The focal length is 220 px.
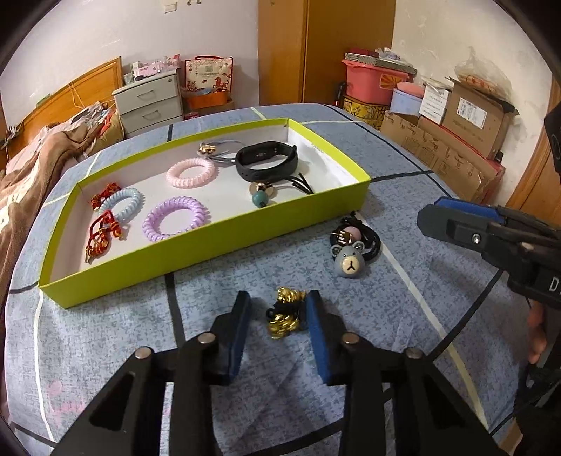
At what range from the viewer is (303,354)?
4.14 inches

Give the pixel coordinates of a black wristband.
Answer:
(266,159)

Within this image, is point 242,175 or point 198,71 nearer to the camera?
point 242,175

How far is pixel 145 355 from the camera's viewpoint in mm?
62

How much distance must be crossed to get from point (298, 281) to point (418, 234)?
0.391 feet

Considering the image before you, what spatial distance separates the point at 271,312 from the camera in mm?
117

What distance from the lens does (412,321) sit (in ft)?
0.373

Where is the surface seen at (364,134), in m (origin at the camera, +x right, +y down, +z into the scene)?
(0.138, -0.171, 0.293)

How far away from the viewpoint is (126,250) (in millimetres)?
142

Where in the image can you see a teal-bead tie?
[261, 198]

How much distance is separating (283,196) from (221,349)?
138mm

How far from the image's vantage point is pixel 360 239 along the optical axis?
14.5 centimetres

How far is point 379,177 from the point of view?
0.213 m

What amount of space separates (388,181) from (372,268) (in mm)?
121

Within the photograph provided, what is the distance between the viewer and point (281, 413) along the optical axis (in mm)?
83

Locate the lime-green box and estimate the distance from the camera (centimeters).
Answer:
[217, 242], 13.0 centimeters

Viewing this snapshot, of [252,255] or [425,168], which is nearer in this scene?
[252,255]

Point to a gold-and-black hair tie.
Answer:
(284, 314)

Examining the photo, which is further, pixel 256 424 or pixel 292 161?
pixel 292 161

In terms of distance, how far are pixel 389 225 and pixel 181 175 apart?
0.208m

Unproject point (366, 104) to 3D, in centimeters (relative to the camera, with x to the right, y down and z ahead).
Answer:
(43.0, -66.1, 82.0)
